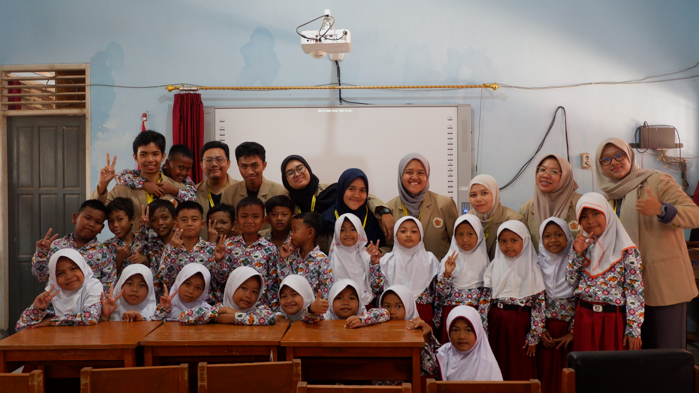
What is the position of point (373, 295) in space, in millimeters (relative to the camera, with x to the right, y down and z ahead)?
(142, 587, 2711)

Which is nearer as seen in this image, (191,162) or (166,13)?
(191,162)

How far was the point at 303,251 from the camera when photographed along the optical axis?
8.86 feet

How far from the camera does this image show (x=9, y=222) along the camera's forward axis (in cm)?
455

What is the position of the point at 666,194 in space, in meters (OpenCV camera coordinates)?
(1.76, -0.01, 2.54)

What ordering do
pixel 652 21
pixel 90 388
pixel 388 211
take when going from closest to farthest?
pixel 90 388 → pixel 388 211 → pixel 652 21

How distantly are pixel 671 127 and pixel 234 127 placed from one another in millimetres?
4140

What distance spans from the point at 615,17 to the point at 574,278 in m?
3.23

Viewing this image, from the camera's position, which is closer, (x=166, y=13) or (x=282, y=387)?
(x=282, y=387)

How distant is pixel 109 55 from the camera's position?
448cm

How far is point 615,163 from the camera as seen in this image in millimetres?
2621

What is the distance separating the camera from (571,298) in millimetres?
2506

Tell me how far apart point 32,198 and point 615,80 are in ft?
19.1

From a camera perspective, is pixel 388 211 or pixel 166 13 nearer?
pixel 388 211

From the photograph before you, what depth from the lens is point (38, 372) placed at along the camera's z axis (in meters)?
1.52

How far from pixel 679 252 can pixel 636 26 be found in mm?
2886

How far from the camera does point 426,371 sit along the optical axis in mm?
2340

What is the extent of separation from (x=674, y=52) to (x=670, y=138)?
85cm

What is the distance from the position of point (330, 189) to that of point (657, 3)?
12.4ft

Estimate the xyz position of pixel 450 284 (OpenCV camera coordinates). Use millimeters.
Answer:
(576, 501, 2611)

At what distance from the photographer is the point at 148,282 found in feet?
8.27

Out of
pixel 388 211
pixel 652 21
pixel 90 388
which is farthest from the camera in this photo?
pixel 652 21

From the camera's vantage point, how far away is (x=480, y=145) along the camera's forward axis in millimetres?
4434
